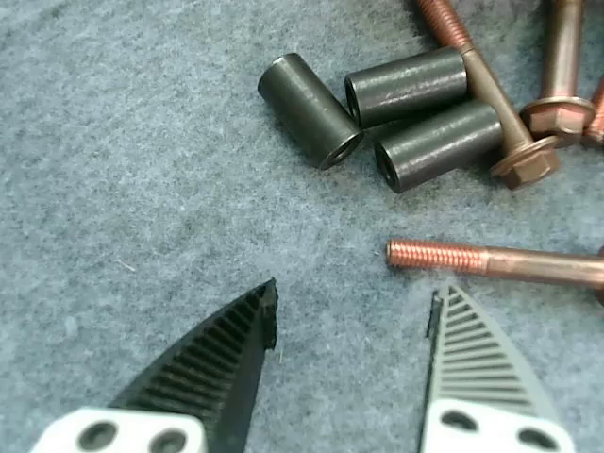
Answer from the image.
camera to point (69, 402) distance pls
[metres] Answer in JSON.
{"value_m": 0.14}
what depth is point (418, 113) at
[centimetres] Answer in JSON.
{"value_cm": 13}
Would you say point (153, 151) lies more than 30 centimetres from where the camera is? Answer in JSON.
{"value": false}
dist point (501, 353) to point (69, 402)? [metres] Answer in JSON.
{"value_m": 0.13}
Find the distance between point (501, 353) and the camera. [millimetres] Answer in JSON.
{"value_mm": 94}
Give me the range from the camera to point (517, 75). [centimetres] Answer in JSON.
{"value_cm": 14}
